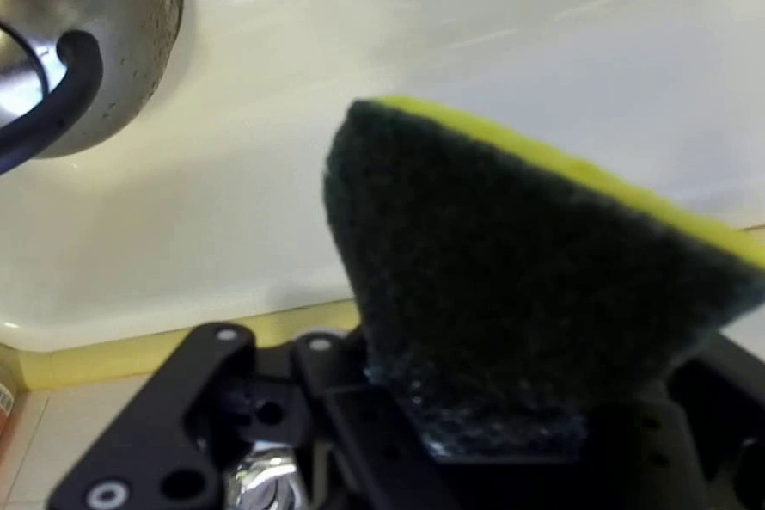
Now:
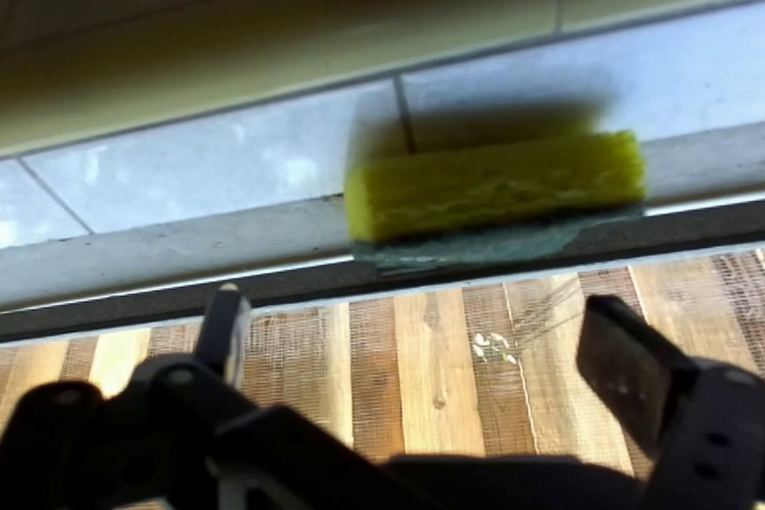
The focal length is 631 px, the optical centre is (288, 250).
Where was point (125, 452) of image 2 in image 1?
on the gripper
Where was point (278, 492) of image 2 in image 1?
on the gripper
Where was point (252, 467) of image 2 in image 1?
on the gripper
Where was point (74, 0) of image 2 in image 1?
out of view
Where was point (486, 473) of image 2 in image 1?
on the gripper
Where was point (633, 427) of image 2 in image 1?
on the gripper
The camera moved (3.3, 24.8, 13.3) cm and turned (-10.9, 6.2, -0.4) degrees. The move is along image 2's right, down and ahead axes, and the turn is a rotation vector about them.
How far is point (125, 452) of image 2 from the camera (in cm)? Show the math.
Match in image 1: it moves with the camera, so can't triangulate
Estimated depth ≈ 11.2 cm
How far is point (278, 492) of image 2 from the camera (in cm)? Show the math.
Match in image 1: it moves with the camera, so can't triangulate
Estimated depth ≈ 8.4 cm
